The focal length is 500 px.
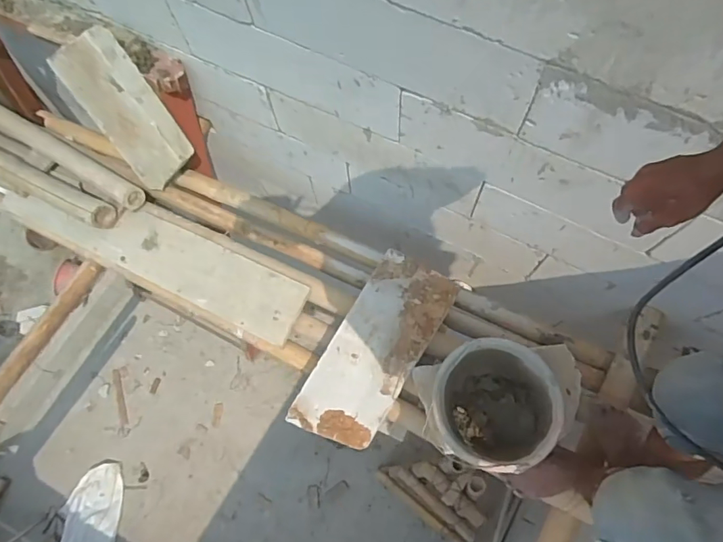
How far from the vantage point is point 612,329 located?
1.483 m

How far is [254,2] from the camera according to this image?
102.0 centimetres

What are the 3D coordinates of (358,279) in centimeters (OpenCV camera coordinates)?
(-0.9, 2.6, 146.8)

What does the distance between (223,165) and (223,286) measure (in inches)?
27.81

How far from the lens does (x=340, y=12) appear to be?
2.976ft

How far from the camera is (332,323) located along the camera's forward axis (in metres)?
1.340

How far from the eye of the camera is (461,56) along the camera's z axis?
2.791 feet

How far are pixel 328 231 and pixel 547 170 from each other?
70.2 centimetres

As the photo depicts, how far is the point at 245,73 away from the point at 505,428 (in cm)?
107.2

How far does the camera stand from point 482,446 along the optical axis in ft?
3.330

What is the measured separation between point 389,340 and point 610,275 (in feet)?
1.980

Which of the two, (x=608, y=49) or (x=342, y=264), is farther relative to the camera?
(x=342, y=264)

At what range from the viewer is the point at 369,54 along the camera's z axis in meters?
0.976

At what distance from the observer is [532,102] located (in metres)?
0.868

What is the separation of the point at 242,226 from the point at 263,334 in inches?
14.97

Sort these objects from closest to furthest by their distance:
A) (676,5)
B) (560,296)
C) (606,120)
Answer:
(676,5), (606,120), (560,296)

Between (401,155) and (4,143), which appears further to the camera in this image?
(4,143)

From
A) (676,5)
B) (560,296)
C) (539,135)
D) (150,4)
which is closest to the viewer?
(676,5)

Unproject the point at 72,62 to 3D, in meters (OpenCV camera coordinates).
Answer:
(-0.794, -0.573, 1.362)

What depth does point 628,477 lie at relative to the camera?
2.341ft

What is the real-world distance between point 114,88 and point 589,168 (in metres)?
1.223

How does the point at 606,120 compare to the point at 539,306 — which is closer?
the point at 606,120

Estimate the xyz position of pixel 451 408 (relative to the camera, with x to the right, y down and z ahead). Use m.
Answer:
(0.202, 0.308, 1.108)
